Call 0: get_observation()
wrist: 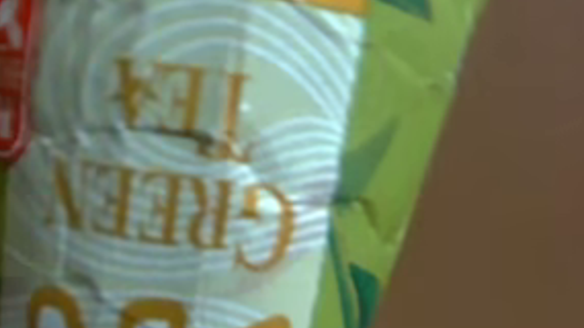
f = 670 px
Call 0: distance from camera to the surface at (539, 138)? 37.6 cm
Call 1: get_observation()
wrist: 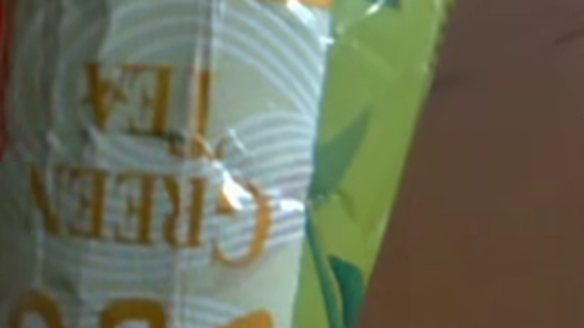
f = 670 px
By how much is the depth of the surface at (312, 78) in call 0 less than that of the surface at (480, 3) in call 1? 20.0 cm
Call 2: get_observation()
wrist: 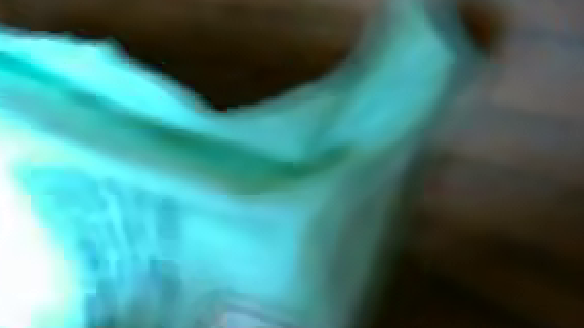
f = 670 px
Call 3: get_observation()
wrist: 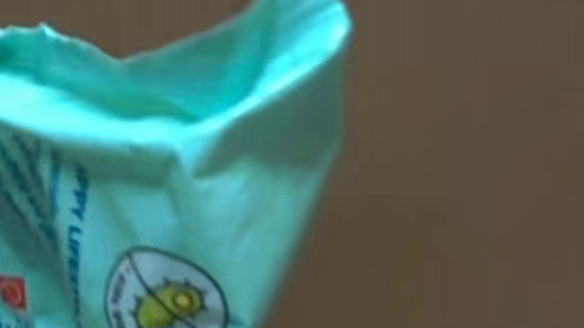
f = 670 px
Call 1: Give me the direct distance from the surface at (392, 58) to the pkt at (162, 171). 2.5 cm
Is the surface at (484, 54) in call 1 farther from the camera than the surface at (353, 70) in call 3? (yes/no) No
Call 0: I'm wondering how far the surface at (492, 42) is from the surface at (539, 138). 6.8 cm
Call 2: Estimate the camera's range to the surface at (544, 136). 7.3 cm
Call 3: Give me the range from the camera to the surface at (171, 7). 31.4 cm
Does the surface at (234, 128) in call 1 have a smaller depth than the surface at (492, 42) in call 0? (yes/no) Yes
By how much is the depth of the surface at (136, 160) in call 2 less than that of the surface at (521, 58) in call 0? 27.0 cm
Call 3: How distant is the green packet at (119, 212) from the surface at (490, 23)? 30.9 cm
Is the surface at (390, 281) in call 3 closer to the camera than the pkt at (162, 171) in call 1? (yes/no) No
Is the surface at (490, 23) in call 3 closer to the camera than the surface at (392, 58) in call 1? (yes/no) No
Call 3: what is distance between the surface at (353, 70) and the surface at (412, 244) 13.2 cm
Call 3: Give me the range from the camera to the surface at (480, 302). 46.6 cm
